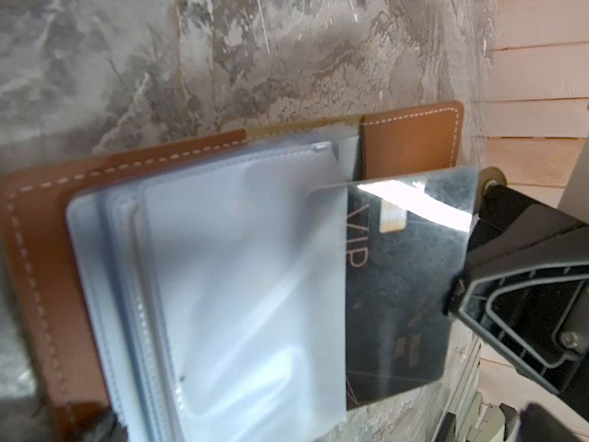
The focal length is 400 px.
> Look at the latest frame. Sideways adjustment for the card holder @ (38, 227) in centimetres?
My estimate is 5.2 centimetres left.
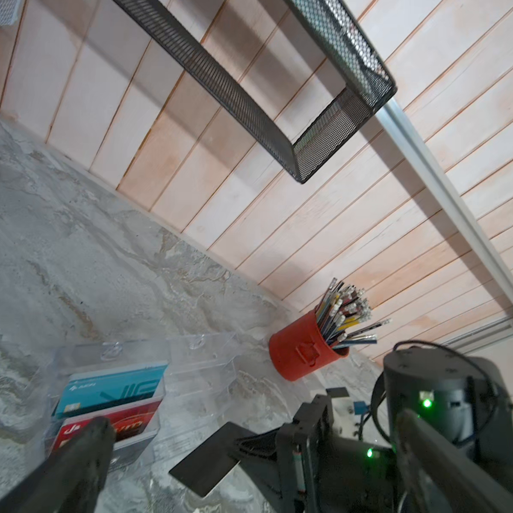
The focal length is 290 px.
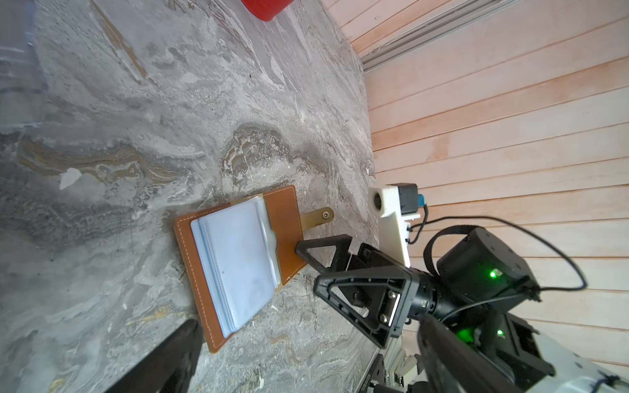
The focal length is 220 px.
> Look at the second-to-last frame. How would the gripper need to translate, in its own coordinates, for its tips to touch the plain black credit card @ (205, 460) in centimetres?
It needs 4.3 centimetres left, 19.5 centimetres down and 10.9 centimetres forward.
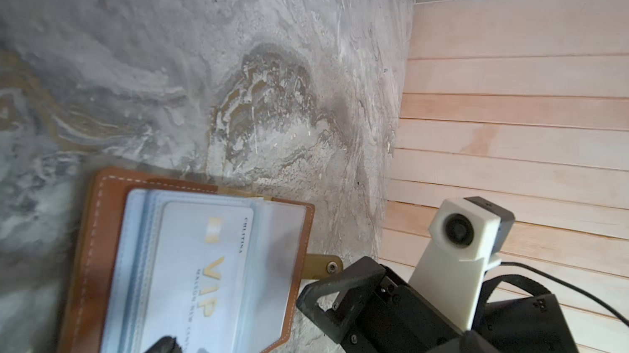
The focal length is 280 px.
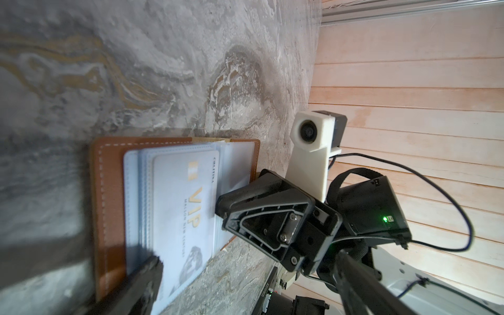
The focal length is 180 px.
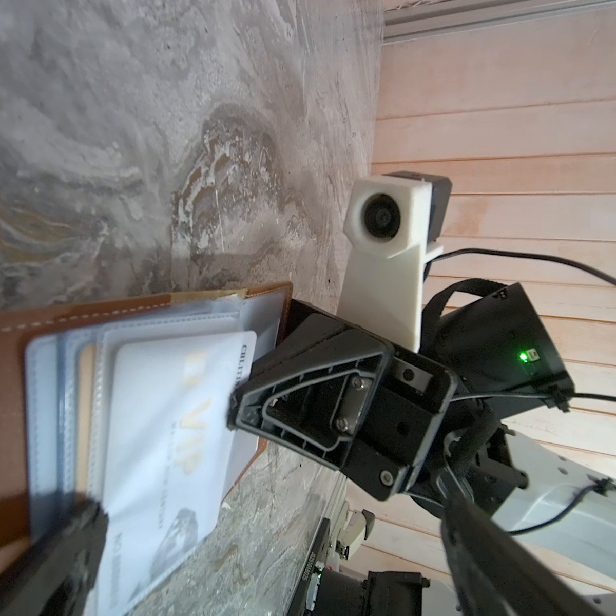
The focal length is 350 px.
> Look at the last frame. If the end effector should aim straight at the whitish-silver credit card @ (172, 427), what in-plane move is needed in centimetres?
That's 3.2 centimetres left and 0.4 centimetres up.
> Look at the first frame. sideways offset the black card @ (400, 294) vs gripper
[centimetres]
Maybe 3.0 centimetres right.
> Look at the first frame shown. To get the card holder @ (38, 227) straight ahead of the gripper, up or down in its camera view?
Up, in the camera frame.
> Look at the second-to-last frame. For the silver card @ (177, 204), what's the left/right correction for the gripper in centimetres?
Estimate: 4.1 centimetres left.
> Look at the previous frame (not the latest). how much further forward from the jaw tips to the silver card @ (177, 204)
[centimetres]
2.5 centimetres along the approach axis.
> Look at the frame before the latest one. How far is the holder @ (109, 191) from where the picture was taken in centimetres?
Close to 7.6 centimetres.
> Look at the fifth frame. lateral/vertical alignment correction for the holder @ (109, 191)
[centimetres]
Correction is 5.9 centimetres left and 4.3 centimetres up.
